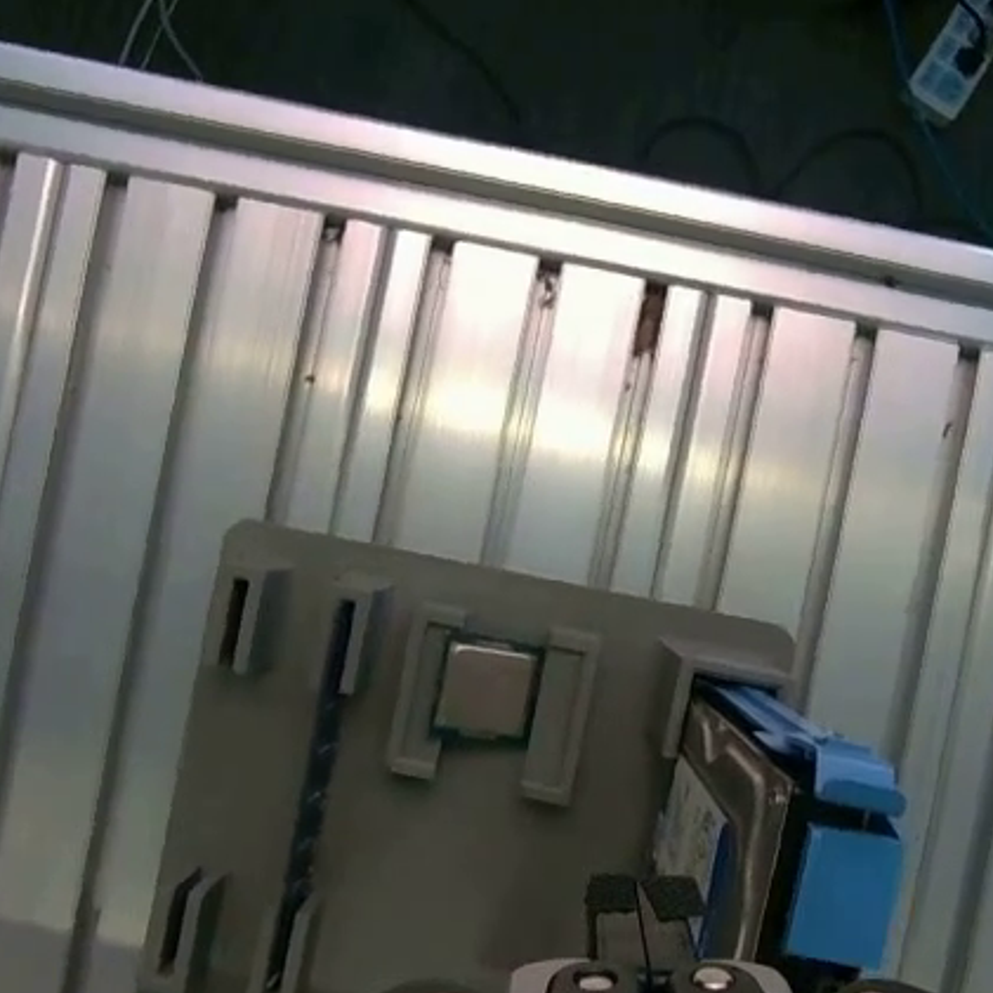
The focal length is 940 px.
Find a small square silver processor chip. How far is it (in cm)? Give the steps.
Location: (489, 678)
Edges: (479, 736), (493, 645)
Apparent size = sqrt((493 - 479)^2 + (736 - 645)^2) = 92 px
True size ≈ 3.2 cm
Distance = focal length * true size / apparent size = 940 * 3.2 / 92 = 32.7 cm
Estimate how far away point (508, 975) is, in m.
0.333
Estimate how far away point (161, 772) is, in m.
0.337
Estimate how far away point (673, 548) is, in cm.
34.3
